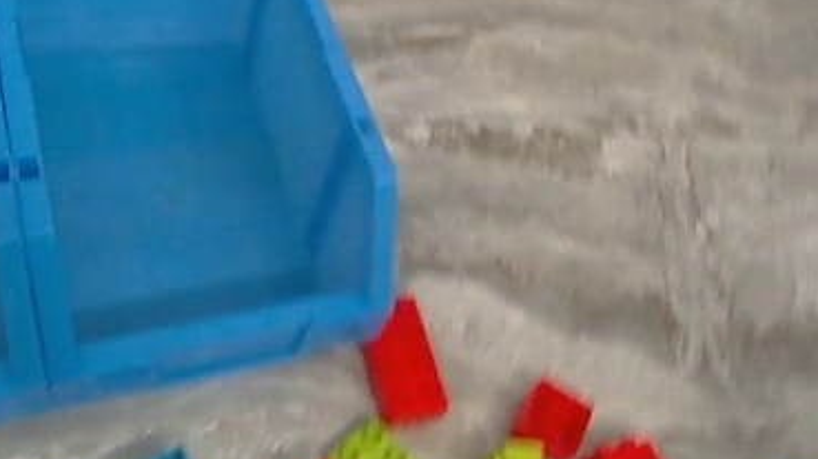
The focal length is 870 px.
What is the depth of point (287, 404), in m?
0.427
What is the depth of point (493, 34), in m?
0.623
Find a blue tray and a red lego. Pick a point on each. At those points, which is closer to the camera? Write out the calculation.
Blue tray: at (36, 145), depth ≈ 34.4 cm
Red lego: at (406, 382), depth ≈ 42.9 cm
Compare the depths: 34.4 < 42.9
Answer: blue tray
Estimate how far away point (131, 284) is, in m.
0.438
